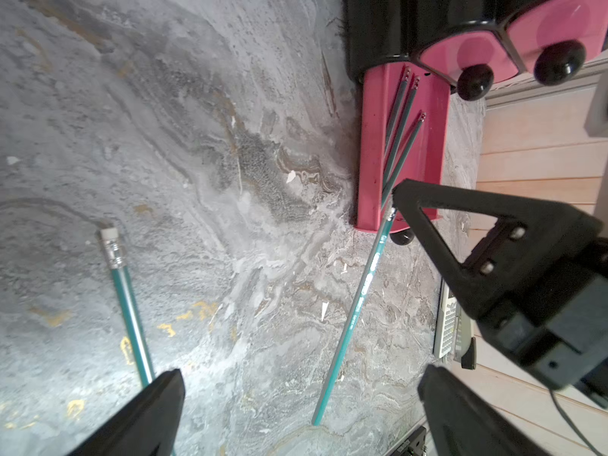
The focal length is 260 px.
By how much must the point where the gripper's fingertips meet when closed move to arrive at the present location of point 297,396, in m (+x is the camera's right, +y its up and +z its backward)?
(-0.006, -0.099, -0.147)

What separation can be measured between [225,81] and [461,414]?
19.5 centimetres

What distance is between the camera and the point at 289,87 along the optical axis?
0.684 ft

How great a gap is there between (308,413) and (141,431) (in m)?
0.227

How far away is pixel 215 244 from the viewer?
0.173m

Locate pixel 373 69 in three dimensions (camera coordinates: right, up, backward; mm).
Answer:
(64, 136, -237)

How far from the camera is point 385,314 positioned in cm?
35.9

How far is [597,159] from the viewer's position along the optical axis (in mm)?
554

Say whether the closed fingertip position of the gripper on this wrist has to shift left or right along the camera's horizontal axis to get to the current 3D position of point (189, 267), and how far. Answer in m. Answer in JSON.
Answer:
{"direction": "left", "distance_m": 0.073}

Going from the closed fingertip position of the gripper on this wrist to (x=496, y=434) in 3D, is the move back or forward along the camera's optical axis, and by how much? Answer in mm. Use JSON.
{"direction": "back", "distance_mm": 36}

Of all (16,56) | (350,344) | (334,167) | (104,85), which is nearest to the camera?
(16,56)

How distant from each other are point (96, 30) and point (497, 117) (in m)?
0.853

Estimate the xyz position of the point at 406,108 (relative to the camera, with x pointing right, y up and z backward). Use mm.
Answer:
(123, 134, -309)

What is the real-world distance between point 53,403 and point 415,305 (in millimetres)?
443

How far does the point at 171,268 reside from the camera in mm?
155

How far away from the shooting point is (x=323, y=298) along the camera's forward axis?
0.846 feet

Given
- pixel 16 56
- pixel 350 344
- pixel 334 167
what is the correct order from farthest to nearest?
pixel 350 344, pixel 334 167, pixel 16 56

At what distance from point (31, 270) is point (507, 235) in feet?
0.740

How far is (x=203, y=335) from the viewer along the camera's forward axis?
17.1 centimetres

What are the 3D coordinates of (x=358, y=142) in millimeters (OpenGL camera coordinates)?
(59, 87, -280)

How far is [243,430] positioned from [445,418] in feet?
0.595

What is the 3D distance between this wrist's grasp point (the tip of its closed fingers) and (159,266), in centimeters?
10.6

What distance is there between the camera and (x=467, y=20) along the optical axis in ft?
0.583

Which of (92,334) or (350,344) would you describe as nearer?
(92,334)

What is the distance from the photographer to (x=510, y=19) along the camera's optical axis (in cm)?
17.1

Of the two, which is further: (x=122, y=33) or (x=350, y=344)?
(x=350, y=344)

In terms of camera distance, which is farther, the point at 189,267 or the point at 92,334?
the point at 189,267
